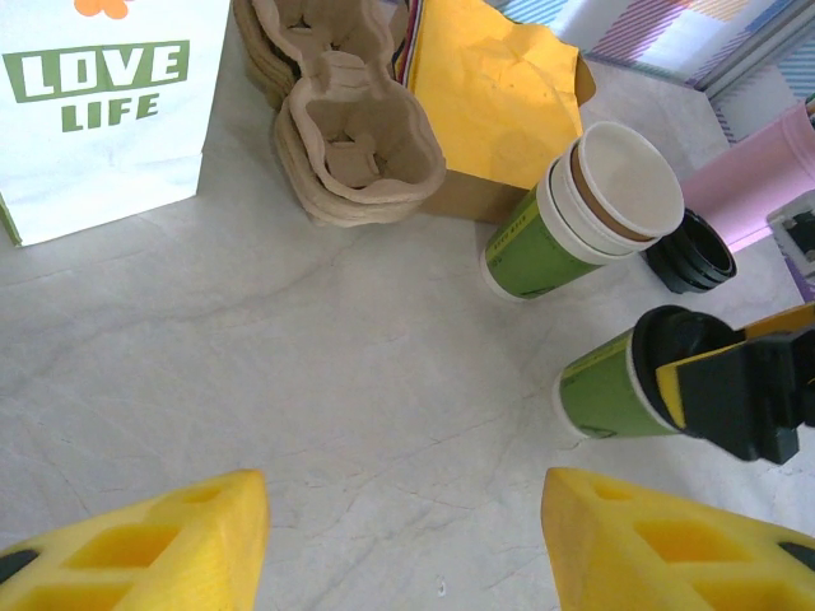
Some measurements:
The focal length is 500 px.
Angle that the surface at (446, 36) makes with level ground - 27 degrees
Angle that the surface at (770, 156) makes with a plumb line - 2 degrees
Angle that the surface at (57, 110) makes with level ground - 89 degrees
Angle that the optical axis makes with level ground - 56 degrees
